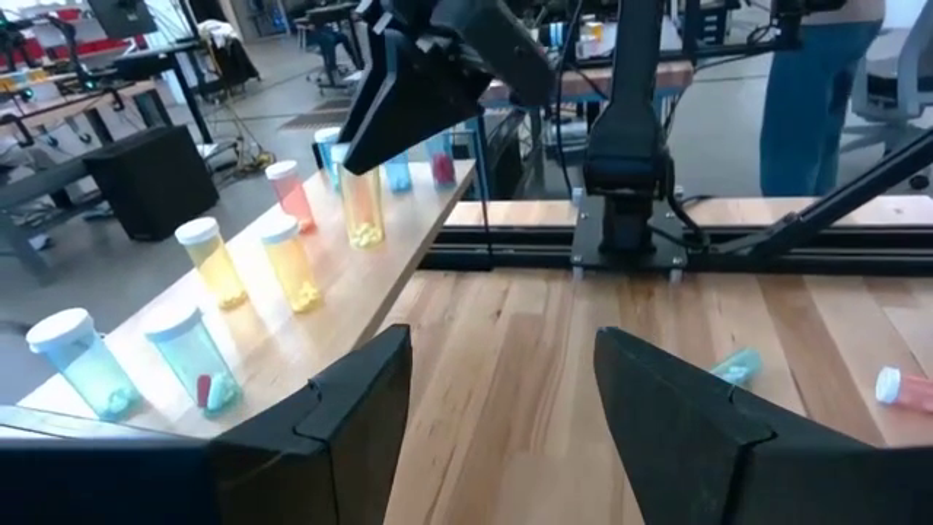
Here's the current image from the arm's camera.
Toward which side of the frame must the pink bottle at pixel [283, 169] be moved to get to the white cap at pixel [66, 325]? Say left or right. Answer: Left
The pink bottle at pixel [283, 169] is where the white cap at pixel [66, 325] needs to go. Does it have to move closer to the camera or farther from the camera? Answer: Farther
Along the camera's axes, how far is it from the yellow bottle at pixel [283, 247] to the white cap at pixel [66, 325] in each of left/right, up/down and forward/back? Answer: Left 0.084 m, then down 0.041 m, then back 0.061 m
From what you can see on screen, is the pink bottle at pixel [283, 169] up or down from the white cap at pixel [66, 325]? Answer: Up
